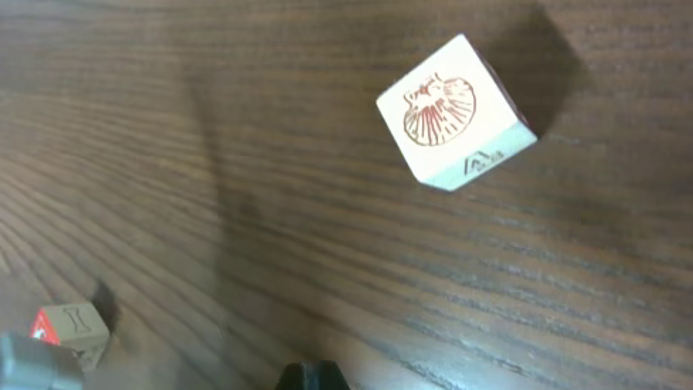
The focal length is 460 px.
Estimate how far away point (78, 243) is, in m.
0.30
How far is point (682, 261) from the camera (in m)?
0.12
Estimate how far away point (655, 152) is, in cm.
12.0
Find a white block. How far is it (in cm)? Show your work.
Position in the image: (455, 122)
Endpoints: (403, 151), (501, 85)
Apparent size = √((501 − 403)² + (151 − 85)²) = 118 px
Real size ≈ 3.0 cm
Distance = focal length × real size / apparent size = 460 × 3.0 / 118 = 11.7 cm
